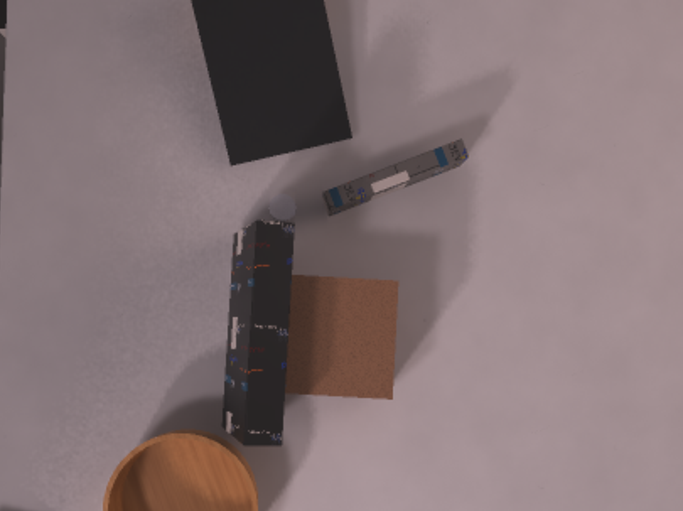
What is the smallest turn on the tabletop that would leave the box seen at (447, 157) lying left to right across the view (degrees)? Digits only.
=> 21
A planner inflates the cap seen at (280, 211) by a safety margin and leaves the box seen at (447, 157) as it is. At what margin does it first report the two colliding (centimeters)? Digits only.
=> 2.5
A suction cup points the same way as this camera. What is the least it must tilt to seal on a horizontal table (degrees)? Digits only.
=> 6
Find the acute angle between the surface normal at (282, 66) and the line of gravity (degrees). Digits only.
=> 14
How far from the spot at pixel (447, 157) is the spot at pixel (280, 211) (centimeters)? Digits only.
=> 15.2
